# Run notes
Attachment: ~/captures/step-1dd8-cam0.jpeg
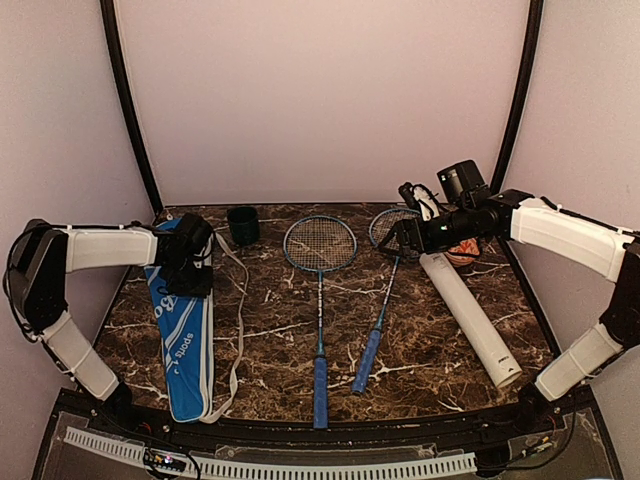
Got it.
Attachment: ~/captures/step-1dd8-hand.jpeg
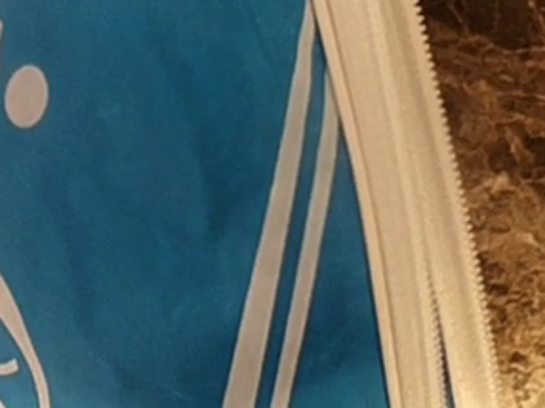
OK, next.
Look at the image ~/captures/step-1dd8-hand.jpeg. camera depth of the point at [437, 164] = 12.0 centimeters.
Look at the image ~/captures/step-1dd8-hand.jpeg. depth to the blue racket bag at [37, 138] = 12.7 centimeters.
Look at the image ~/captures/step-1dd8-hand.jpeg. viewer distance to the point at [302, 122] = 11.6 centimeters.
